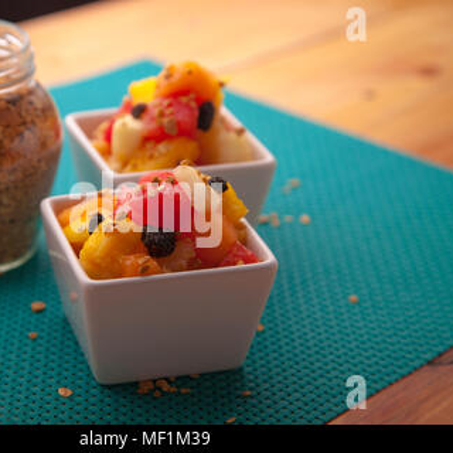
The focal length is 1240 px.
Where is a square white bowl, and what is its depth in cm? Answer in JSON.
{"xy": [160, 312], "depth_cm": 46.4}
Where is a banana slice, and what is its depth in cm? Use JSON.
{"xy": [126, 138], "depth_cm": 53.6}
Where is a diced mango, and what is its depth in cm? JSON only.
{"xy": [188, 82], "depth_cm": 53.2}
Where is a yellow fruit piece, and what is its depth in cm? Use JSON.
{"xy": [163, 155], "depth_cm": 52.8}
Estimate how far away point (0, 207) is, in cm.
53.1
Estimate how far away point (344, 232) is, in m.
0.578
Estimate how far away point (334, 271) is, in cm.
54.9
